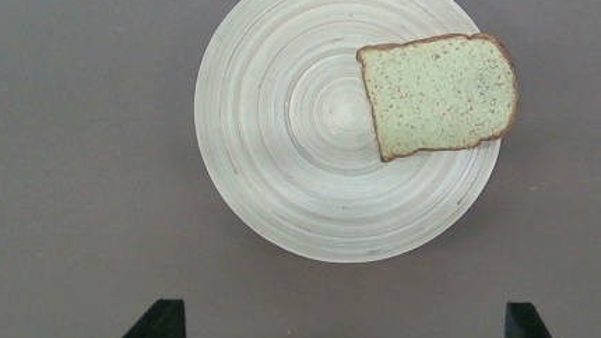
If I widen the canvas only on the side where the brown crust lies relative to the gripper, do I extend the left or right edge? Answer in JSON.
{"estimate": "right"}
After mirroring the image top-to-bottom, on which side of the gripper, right or left, would the brown crust sit? Answer in JSON.
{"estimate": "right"}
